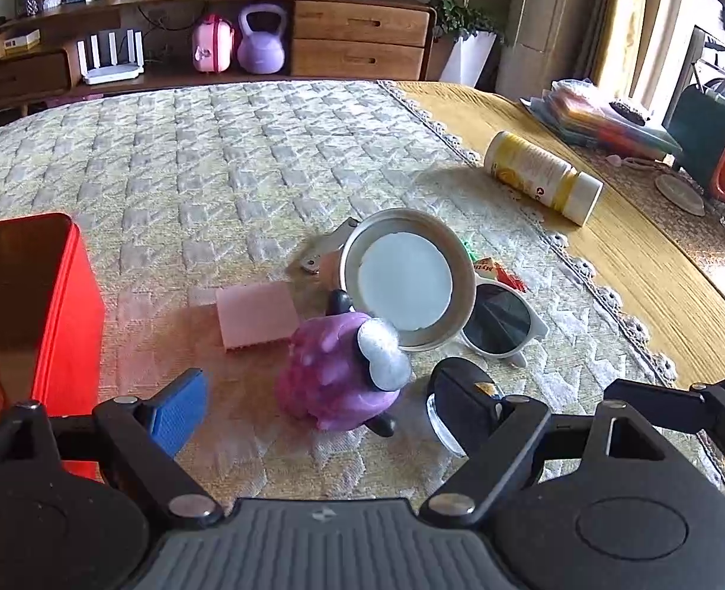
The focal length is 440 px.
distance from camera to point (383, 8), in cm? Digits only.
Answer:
134.6
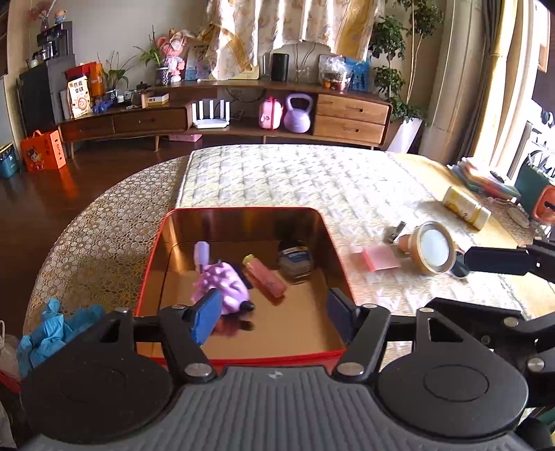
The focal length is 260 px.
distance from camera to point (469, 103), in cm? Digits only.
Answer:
128.5
